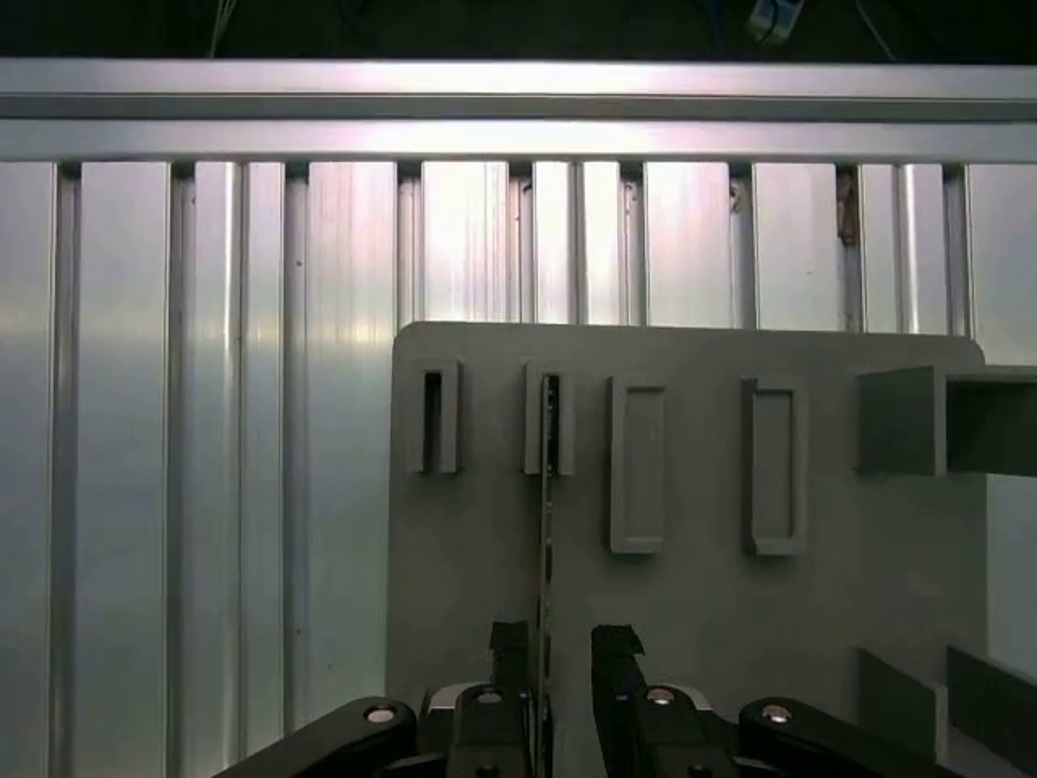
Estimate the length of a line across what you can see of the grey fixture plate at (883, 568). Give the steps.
Real span ≈ 20.6 cm
Opposite edges: (389, 547), (984, 559)
Span in the image = √((984 − 389)² + (559 − 547)²) = 595 px
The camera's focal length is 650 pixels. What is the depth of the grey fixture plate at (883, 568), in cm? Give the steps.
Distance = focal length × real span ÷ span in the image = 650 × 20.6 ÷ 595 = 22.5 cm
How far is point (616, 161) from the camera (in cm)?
23.1
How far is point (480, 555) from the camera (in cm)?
21.5
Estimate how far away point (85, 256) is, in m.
0.223
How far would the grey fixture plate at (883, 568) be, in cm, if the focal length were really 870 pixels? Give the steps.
Distance = focal length × real span ÷ span in the image = 870 × 20.6 ÷ 595 = 30.1 cm
